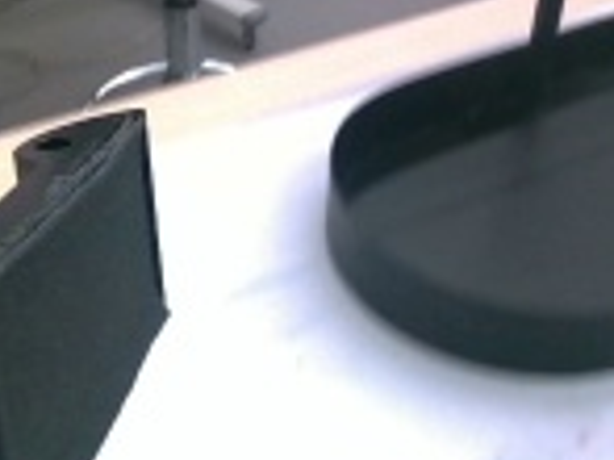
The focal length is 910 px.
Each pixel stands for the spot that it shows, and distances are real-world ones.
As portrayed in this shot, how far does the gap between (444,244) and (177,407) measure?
0.12 meters

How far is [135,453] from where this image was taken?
27.2 cm

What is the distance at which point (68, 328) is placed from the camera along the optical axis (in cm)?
8.6

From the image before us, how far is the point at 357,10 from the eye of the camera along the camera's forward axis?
1.98m

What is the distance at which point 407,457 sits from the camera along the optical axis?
0.886 feet

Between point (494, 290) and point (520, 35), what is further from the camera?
point (520, 35)

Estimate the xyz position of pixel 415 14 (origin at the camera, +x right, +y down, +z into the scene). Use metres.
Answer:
(0.243, -0.478, 1.974)

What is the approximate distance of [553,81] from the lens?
0.43 meters

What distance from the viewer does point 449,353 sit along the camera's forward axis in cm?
30.0

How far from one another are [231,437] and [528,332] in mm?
95

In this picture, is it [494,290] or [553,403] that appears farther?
[494,290]

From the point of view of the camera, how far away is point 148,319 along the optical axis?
0.10m

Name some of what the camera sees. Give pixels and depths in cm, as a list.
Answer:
- tray (511,324): 28.0 cm

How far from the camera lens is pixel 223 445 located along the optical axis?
0.901 feet

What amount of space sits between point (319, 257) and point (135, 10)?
1.70 meters

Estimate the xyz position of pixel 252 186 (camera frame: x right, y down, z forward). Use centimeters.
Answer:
(-2.1, -1.8, 37.6)

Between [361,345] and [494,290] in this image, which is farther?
[494,290]

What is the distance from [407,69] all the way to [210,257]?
7.95 inches
